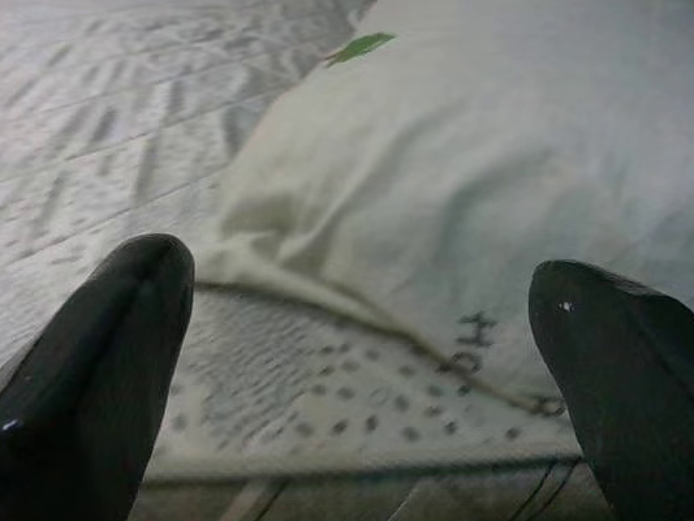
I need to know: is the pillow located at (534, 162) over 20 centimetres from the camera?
Yep.

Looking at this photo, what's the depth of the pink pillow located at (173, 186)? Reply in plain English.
This photo doesn't show any pink pillow.

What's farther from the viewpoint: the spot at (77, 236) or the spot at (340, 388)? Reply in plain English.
The spot at (77, 236) is deeper.

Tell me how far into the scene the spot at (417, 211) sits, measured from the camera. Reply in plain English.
Approximately 26.2 centimetres.

